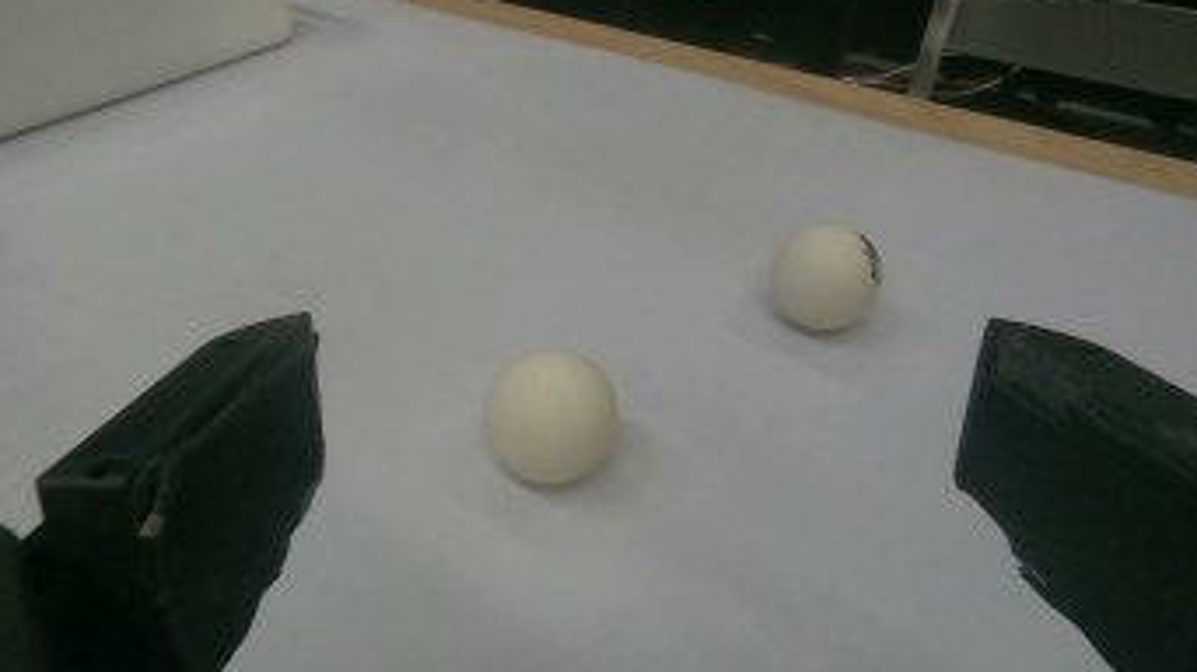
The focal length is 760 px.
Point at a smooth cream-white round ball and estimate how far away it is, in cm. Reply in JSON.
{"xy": [551, 400], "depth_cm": 21.4}
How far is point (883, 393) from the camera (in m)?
0.265
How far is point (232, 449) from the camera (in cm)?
7.1
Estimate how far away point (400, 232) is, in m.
0.343
